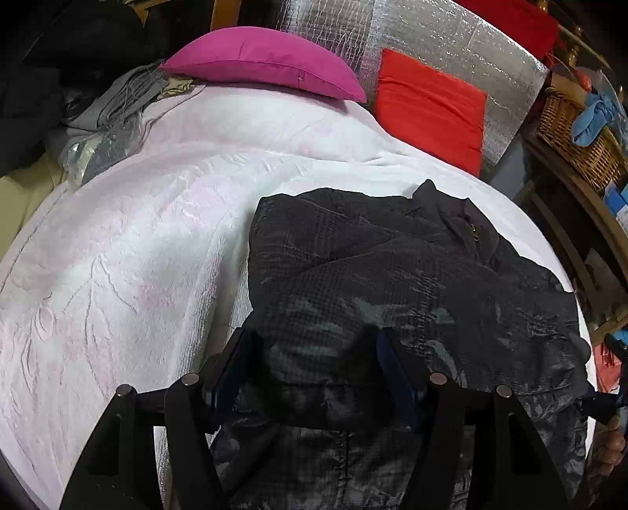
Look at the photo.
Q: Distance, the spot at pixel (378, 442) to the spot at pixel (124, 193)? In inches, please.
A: About 14.3 in apart.
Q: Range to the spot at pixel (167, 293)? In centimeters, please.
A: It's about 16.3 cm away.
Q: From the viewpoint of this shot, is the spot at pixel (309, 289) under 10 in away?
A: yes
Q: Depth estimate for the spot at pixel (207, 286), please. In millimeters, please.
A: The camera is 158 mm from the spot at pixel (207, 286).
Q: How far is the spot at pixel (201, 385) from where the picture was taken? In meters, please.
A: It's 0.070 m away.
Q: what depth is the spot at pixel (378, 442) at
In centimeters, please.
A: Depth: 11.7 cm.
